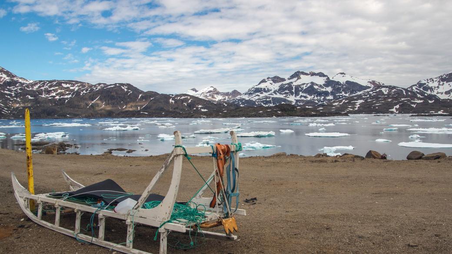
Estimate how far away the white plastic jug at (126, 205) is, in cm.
476.6
